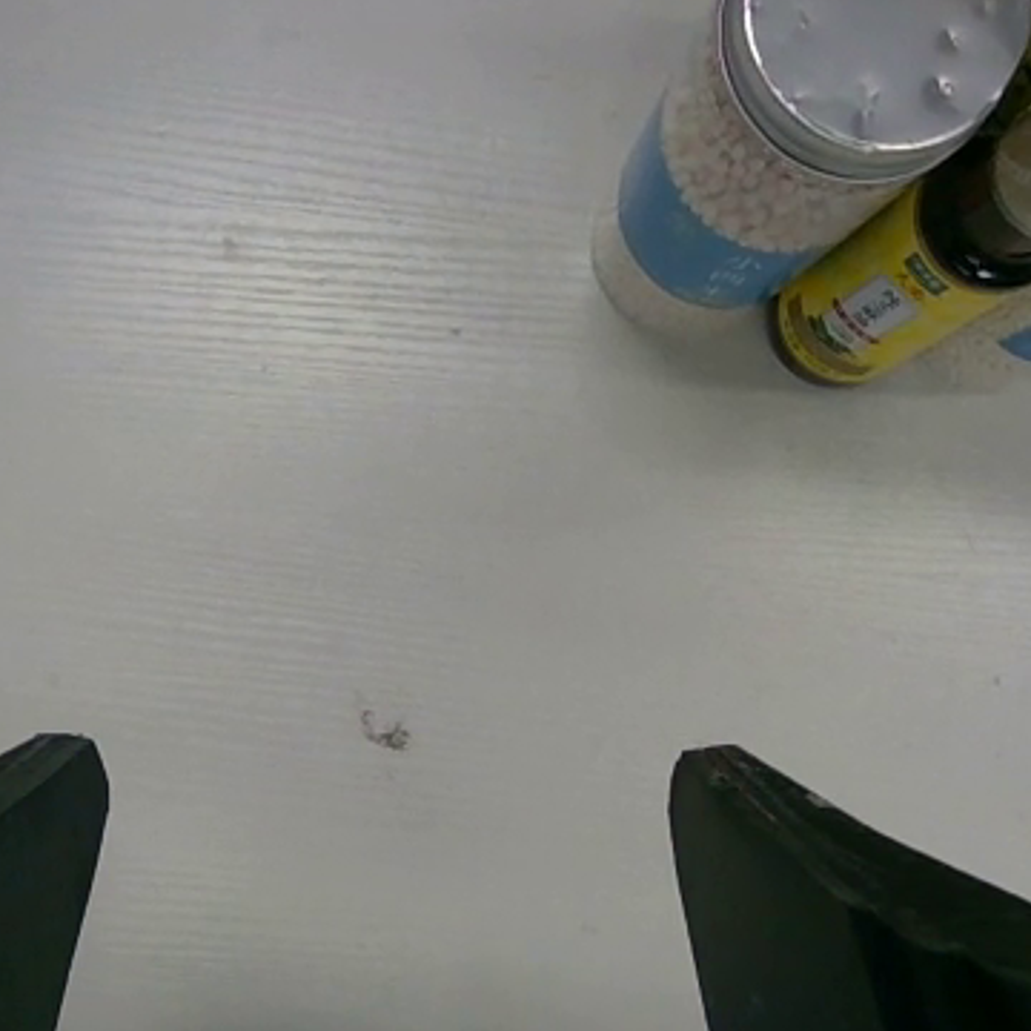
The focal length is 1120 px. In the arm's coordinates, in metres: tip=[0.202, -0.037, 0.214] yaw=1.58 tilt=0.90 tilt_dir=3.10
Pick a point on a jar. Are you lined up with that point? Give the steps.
Jar: at (809, 118)
Where the gripper would land if lowered straight down: (371, 702)
Error right in the image ≈ 0.079 m
Error up in the image ≈ 0.114 m
Image right, in the arm's axes = (cos(yaw), sin(yaw)) = (cos(1.58), sin(1.58)) = (-0.009, 1.000)
Image up, in the arm's axes = (-sin(yaw), cos(yaw)) = (-1.000, -0.009)
Move = error right × image right + error up × image up = 0.079 × (-0.009, 1.000) + 0.114 × (-1.000, -0.009) = (-0.115, 0.078) m
Target = tip + move = (0.202, -0.037) + (-0.115, 0.078) = (0.087, 0.041) m
Length of the move = √((-0.115)² + 0.078²) = 0.139 m
Lined up (within 0.02 m)? 0.139 ≥ 0.02, so no
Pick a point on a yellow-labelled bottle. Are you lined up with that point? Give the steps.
Yellow-labelled bottle: at (955, 233)
Where the gripper would land if lowered straight down: (371, 702)
Error right in the image ≈ 0.128 m
Error up in the image ≈ 0.109 m
Image right, in the arm's axes = (cos(yaw), sin(yaw)) = (cos(1.58), sin(1.58)) = (-0.009, 1.000)
Image up, in the arm's axes = (-sin(yaw), cos(yaw)) = (-1.000, -0.009)
Move = error right × image right + error up × image up = 0.128 × (-0.009, 1.000) + 0.109 × (-1.000, -0.009) = (-0.110, 0.127) m
Target = tip + move = (0.202, -0.037) + (-0.110, 0.127) = (0.092, 0.090) m
Length of the move = √((-0.110)² + 0.127²) = 0.168 m
Lined up (within 0.02 m)? 0.168 ≥ 0.02, so no
